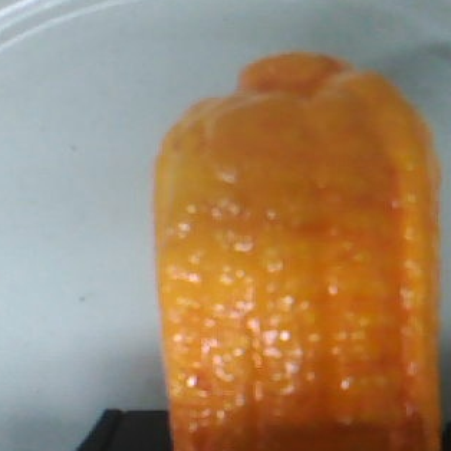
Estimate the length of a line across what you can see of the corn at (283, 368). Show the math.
Real span ~ 3.6 cm
Endpoints: (167, 371), (435, 366)
Span in pixels = sqrt((435 - 167)**2 + (371 - 366)**2) = 268 px
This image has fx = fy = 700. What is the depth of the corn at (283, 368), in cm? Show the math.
Distance from the camera = focal length * real span / span in pixels = 700 * 3.6 / 268 = 9.4 cm
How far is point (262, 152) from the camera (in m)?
0.091
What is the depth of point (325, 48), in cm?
12.9
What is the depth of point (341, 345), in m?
0.091
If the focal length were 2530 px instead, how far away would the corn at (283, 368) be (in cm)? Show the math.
Distance from the camera = focal length * real span / span in pixels = 2530 * 3.6 / 268 = 34.0 cm
